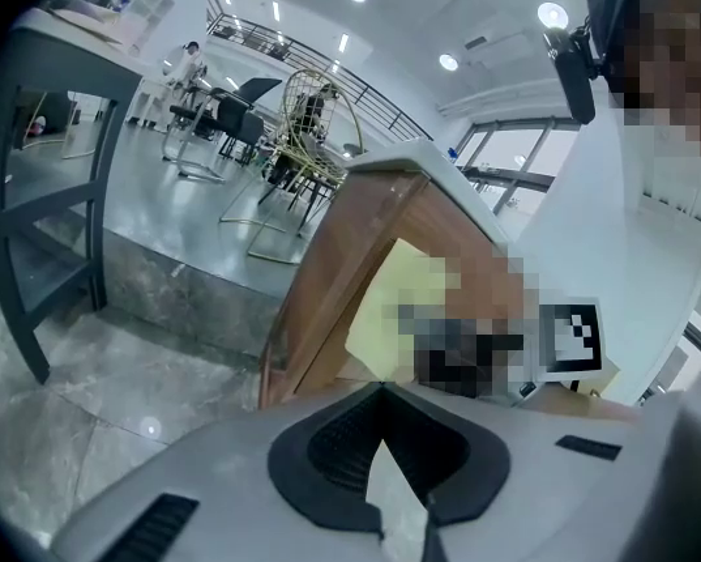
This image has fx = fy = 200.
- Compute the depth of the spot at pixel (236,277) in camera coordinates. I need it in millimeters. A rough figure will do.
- 616 millimeters
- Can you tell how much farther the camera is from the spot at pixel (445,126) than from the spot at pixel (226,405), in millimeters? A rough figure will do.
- 4192 millimeters
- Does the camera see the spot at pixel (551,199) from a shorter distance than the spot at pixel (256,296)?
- no
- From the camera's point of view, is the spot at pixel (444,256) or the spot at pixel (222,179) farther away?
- the spot at pixel (222,179)
